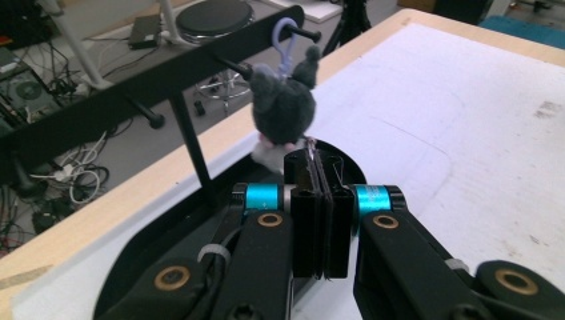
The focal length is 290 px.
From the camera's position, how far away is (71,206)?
1.13 m

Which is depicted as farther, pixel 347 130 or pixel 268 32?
pixel 347 130

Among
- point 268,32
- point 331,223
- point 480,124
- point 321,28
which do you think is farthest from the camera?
point 321,28

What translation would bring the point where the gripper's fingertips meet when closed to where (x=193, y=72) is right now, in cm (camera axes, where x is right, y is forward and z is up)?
(-7.3, 9.2, 7.0)

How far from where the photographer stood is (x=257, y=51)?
23.4 centimetres

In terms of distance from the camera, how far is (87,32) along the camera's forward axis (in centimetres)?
146.2

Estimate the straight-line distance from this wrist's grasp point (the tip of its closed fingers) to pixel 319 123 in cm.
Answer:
32.6

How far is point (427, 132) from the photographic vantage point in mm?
408

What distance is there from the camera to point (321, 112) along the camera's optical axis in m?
0.45

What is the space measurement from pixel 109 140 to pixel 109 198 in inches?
46.53

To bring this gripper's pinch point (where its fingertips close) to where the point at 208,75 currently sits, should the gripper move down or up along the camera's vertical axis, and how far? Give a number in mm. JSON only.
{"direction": "up", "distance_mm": 70}

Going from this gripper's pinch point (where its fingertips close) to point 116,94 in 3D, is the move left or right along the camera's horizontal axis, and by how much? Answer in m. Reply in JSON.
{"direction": "left", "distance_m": 0.112}

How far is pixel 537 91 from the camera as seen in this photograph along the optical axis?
457mm

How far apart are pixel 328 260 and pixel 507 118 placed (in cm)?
47.2

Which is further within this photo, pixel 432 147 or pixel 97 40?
pixel 97 40

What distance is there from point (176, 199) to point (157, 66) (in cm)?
21.1

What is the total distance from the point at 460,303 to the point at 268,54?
74.96 inches

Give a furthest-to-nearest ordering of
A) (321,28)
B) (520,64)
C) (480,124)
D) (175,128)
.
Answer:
(321,28), (175,128), (520,64), (480,124)

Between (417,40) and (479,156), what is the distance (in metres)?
0.31

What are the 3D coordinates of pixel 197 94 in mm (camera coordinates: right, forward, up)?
(-458, 1562, 356)

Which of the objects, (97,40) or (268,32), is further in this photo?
(97,40)

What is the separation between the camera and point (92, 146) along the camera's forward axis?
4.422ft

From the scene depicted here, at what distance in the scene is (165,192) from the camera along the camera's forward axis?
0.37 metres

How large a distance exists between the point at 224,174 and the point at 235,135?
0.12 metres

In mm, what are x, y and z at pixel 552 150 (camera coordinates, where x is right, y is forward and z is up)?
(354, 377, 13)

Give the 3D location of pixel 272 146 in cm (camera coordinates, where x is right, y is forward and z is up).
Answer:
(-1.0, 29.7, 1.4)

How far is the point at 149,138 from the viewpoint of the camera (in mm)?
1387
